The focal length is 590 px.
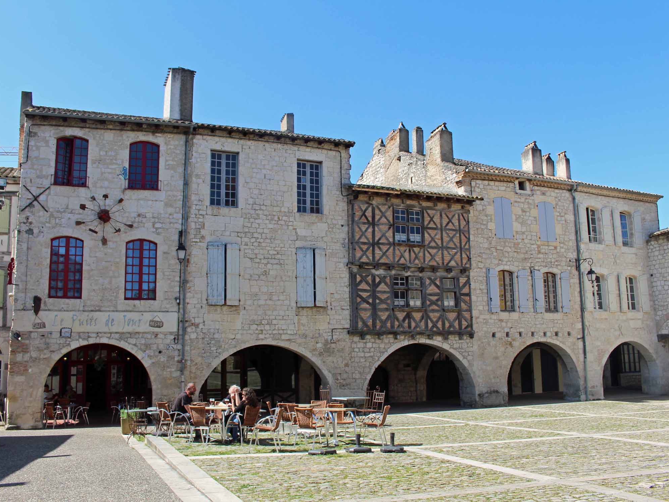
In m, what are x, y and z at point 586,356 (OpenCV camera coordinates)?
(8.49, 3.54, 20.19)

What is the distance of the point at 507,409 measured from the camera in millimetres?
17627

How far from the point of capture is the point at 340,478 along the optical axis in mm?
7124

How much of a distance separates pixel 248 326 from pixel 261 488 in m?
9.44

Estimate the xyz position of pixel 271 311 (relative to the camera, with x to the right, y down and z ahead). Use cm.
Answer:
(-170, 164, 1602)

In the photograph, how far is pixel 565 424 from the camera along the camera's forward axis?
44.3 ft

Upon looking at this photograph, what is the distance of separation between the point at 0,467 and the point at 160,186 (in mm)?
8894

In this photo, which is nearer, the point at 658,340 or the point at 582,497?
the point at 582,497

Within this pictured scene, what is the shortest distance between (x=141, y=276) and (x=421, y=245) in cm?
819

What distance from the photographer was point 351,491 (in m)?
6.40

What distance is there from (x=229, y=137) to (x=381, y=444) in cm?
973

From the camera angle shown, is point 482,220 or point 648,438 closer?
point 648,438

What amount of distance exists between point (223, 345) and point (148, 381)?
374 cm

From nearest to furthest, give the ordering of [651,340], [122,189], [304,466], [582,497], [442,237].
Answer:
1. [582,497]
2. [304,466]
3. [122,189]
4. [442,237]
5. [651,340]

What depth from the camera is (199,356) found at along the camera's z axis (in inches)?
597

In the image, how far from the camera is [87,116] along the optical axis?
1499 centimetres

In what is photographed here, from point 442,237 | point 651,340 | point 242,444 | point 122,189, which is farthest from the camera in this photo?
point 651,340

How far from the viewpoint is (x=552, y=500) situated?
599 cm

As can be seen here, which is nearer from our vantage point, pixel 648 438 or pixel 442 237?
pixel 648 438

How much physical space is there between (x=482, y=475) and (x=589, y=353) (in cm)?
1469

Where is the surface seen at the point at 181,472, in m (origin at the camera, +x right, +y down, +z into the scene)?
(-1.86, 2.69, 7.20)

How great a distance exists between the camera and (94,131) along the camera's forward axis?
15.3 metres

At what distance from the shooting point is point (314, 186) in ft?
56.8
